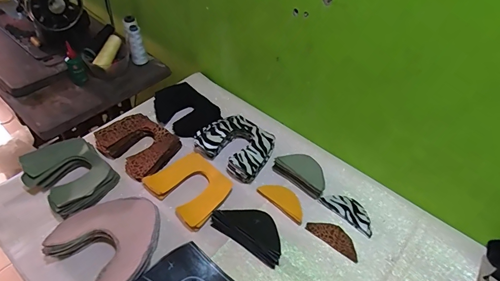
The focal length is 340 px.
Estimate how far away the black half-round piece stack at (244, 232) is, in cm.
63.5
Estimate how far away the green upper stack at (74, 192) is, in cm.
68.8
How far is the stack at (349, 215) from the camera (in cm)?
68.9
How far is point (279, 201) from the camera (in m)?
0.691
